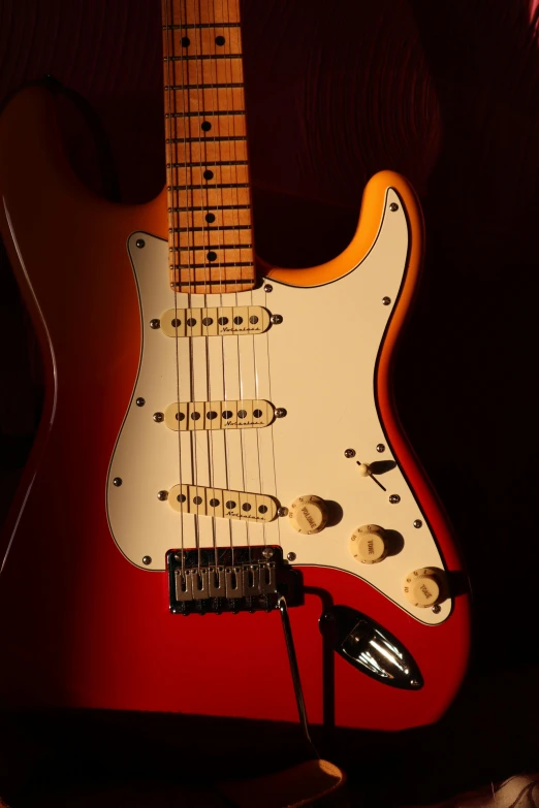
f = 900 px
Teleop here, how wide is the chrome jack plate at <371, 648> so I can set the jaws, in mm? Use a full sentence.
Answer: The width of the chrome jack plate at <371, 648> is 30 millimeters.
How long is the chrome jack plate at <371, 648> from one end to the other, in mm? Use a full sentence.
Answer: The length of the chrome jack plate at <371, 648> is about 76 millimeters.
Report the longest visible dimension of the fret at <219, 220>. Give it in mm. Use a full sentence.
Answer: Lengthwise, the fret at <219, 220> comes in at around 54 millimeters.
